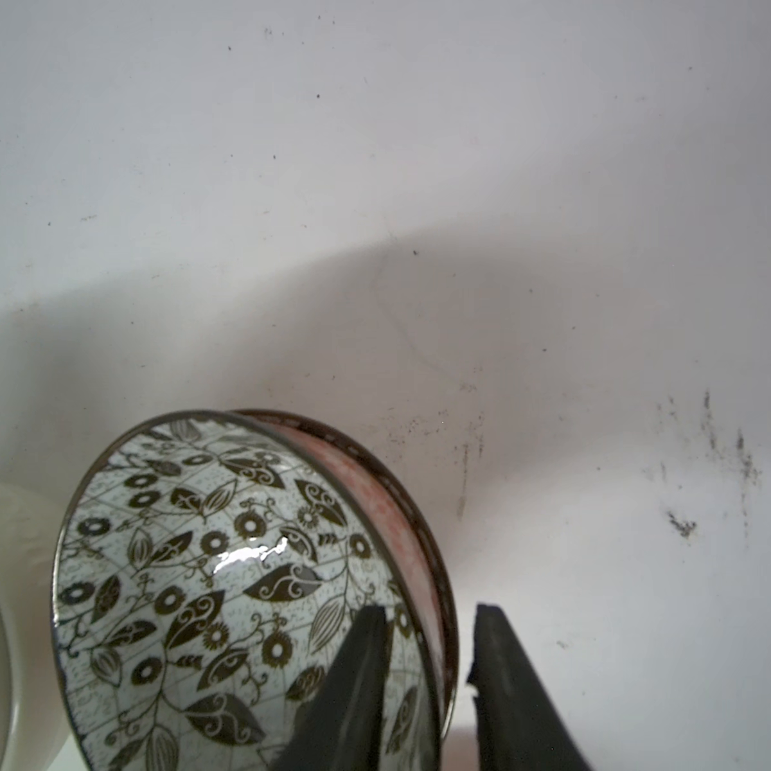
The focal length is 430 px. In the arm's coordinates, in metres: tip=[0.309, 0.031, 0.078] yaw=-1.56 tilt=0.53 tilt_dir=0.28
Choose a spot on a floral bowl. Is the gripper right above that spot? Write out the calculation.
Floral bowl: at (239, 525)
Spot straight below the gripper: (434, 599)
Gap right in the picture: about -0.069 m
Gap up in the picture: about 0.008 m
Picture right, in the arm's axes = (cos(yaw), sin(yaw)) = (cos(-1.56), sin(-1.56)) = (0.011, -1.000)
Picture up, in the arm's axes = (-sin(yaw), cos(yaw)) = (1.000, 0.011)
Move = gap right * picture right + gap up * picture up = -0.069 * (0.011, -1.000) + 0.008 * (1.000, 0.011) = (0.007, 0.069) m
New position = tip + move = (0.309, 0.031) + (0.007, 0.069) = (0.316, 0.100) m
Length of the move = sqrt(0.007^2 + 0.069^2) = 0.069 m
Lined up (within 0.02 m)? 0.069 >= 0.02, so no
